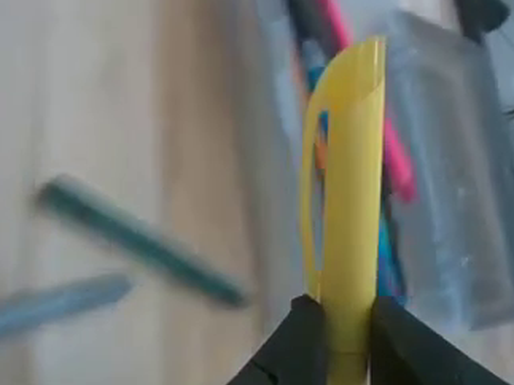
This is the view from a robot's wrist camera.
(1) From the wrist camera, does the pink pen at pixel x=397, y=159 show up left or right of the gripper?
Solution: right
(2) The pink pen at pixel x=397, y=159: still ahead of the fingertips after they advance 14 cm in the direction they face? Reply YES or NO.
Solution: YES
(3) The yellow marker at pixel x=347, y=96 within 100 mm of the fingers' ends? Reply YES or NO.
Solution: YES
